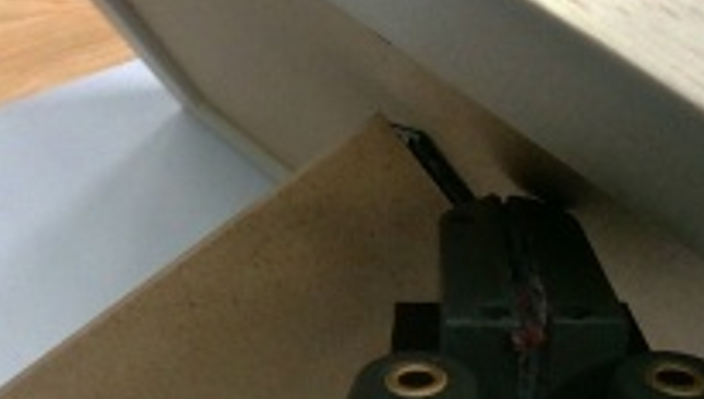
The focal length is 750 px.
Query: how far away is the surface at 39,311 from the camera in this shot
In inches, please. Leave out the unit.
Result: 9.6
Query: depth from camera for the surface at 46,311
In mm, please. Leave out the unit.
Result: 243
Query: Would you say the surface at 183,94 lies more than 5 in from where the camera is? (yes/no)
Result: Yes.
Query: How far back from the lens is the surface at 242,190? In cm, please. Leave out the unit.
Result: 28.1
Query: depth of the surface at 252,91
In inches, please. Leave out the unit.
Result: 9.0
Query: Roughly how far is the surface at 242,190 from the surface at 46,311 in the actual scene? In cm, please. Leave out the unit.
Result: 7.7
